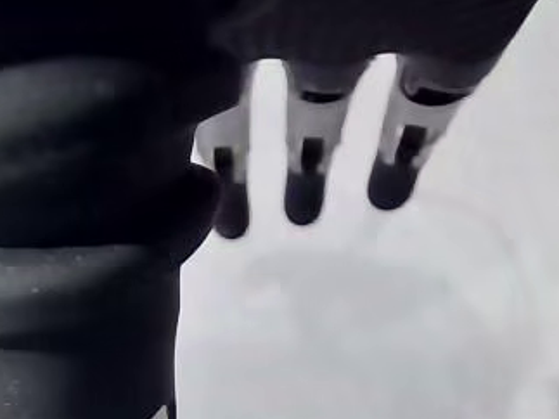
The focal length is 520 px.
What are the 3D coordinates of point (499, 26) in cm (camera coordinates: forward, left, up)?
(8.0, -3.1, 2.5)

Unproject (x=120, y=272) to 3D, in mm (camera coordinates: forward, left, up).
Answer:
(55, 17, -7)

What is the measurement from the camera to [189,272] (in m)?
0.25

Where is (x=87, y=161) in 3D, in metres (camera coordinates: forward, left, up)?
(0.048, 0.017, 0.004)

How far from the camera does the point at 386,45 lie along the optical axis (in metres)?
0.08

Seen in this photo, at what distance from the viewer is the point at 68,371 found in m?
0.06

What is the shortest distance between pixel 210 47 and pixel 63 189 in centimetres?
2.0

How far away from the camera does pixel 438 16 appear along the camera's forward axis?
74 millimetres

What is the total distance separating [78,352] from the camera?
0.187ft

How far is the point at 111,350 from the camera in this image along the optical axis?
0.06m

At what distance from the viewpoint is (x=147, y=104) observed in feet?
0.16

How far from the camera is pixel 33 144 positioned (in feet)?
0.15

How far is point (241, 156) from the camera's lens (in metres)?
0.14
